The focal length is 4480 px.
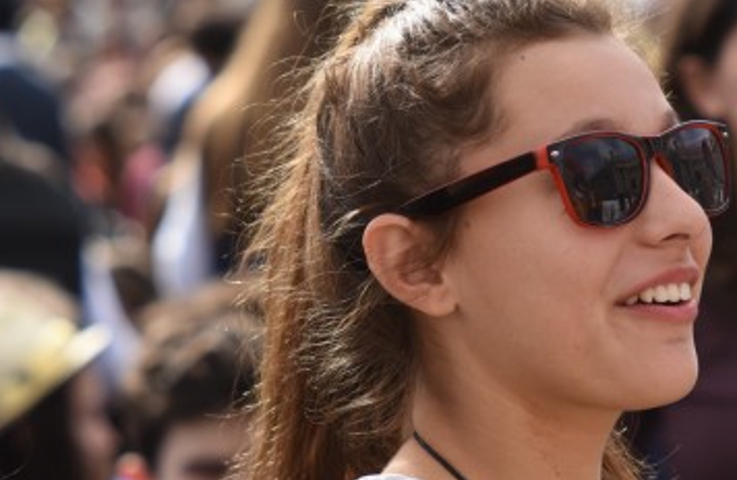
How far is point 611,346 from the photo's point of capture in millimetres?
4060

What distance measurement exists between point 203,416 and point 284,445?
285 centimetres

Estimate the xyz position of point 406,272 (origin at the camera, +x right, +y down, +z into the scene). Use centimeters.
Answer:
(4, 3, 419)

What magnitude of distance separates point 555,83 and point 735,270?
3.07 m

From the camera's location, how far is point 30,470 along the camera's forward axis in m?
8.04

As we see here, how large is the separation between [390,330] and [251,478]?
38cm

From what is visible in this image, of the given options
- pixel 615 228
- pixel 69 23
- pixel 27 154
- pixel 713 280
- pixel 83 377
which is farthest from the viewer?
pixel 69 23

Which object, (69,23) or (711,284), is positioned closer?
(711,284)

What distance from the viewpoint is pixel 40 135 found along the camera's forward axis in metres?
16.4

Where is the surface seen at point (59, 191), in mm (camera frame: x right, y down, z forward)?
(-779, -123, 11317)

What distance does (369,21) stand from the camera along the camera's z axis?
4426mm

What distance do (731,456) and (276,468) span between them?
2449 mm

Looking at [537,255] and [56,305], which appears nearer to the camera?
[537,255]

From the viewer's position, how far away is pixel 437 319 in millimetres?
4241

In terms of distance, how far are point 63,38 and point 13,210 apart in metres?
19.5

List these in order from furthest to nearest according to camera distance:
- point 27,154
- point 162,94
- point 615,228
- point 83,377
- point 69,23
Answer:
point 69,23
point 162,94
point 27,154
point 83,377
point 615,228

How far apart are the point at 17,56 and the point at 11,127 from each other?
6.69 feet

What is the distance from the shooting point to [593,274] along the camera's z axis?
4.06 meters

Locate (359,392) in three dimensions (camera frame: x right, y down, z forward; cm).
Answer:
(-1, 15, 432)

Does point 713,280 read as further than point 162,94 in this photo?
No

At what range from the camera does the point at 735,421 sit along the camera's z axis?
6.91 meters

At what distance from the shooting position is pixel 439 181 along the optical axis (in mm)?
4129

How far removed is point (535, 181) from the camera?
4067 mm
